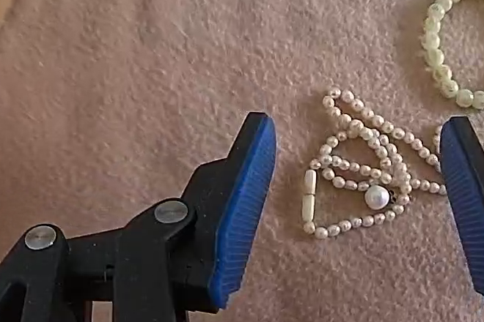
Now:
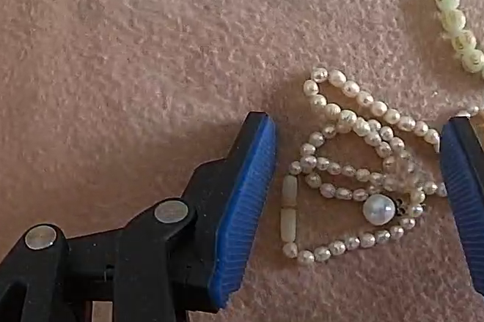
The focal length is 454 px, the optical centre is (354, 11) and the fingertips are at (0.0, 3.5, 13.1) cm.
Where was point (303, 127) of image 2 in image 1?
[322, 132]
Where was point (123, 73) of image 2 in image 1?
[179, 85]
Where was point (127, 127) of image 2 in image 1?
[183, 127]
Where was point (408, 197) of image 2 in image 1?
[399, 189]
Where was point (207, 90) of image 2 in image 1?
[247, 101]
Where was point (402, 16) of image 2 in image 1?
[396, 52]
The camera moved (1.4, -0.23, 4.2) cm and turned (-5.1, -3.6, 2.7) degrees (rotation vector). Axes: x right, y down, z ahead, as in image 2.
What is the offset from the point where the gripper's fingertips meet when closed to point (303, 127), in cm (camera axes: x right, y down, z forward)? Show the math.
Match in image 1: (322, 132)
Lens distortion: small
Corrected for the turn = (322, 132) rotated by (5.1, 3.6, -2.7) degrees = (356, 90)
Disparity in x = 356 - 303 = 53 px
Pixels from centre = 356 - 354 = 2 px
Depth = (focal length * move right - pixels from centre * move ahead) / disparity = (454 * 1.4 - 2 * 4.2) / 53 = (635.6 - 8.4) / 53 = 627.2 / 53 = 11.8 cm
Right of the camera = (x - centre x) * depth / focal length = (303 - 354) * 11.8 / 454 = -1.3 cm
Down from the camera = (y - centre y) * depth / focal length = (127 - 11) * 11.8 / 454 = 3.0 cm
From the fingertips = (right, down, depth) - fingertips = (-1.3, 3.0, 11.8) - (0.0, 3.5, 13.1) = (-1.3, -0.5, -1.3) cm
Is that point where the fingertips would close? yes
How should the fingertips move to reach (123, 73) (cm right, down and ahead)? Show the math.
Match in image 1: (179, 85)
Lens distortion: too large to triangulate
Estimated depth: about 11.8 cm
Right of the camera: about -6.7 cm
Down from the camera: about 1.8 cm
From the fingertips = (right, down, depth) - fingertips = (-6.7, 1.8, 11.8) - (0.0, 3.5, 13.1) = (-6.7, -1.7, -1.3) cm
Is that point where the fingertips would close? no
